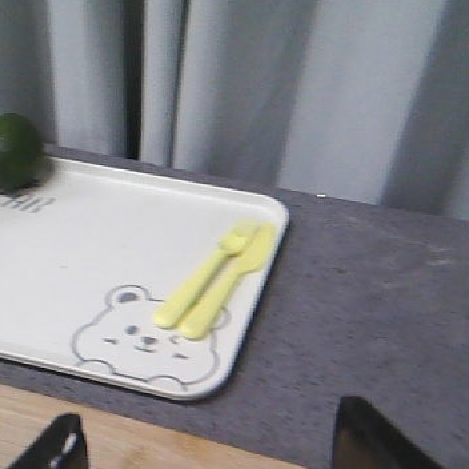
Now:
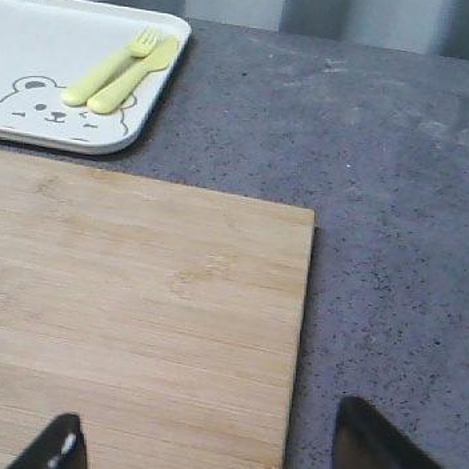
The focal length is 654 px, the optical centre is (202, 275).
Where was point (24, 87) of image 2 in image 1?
[118, 301]
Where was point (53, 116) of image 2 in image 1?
[144, 343]
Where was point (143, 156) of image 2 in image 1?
[231, 397]
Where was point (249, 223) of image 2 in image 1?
out of view
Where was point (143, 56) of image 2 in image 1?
[237, 254]
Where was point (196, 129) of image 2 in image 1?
[288, 356]
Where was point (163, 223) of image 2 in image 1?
out of view
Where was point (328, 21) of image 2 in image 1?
[432, 192]
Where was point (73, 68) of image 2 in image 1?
[166, 271]
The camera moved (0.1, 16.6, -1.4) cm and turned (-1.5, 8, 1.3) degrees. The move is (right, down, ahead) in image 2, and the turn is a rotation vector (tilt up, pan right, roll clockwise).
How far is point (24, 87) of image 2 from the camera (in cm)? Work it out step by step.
In image 1: (118, 301)
Lens distortion: small
With the camera's turn undone = (118, 301) rotated by (1.5, -8, -1.3) degrees = (23, 287)
Disparity in y = 287 − 87 = 200 px
Pixels from centre = 287 − 275 = 12 px
Depth = (focal length × move down − pixels from centre × move ahead) / disparity = (654 × 16.6 − 12 × (-1.4)) / 200 = (10856.4 − (-16.8)) / 200 = 10873.2 / 200 = 54.4 cm
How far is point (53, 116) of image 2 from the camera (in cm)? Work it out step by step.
In image 1: (144, 343)
Lens distortion: small
With the camera's turn undone = (144, 343) rotated by (1.5, -8, -1.3) degrees = (52, 329)
Disparity in y = 329 − 116 = 213 px
Pixels from centre = 329 − 275 = 54 px
Depth = (focal length × move down − pixels from centre × move ahead) / disparity = (654 × 16.6 − 54 × (-1.4)) / 213 = (10856.4 − (-75.6)) / 213 = 10932 / 213 = 51.3 cm
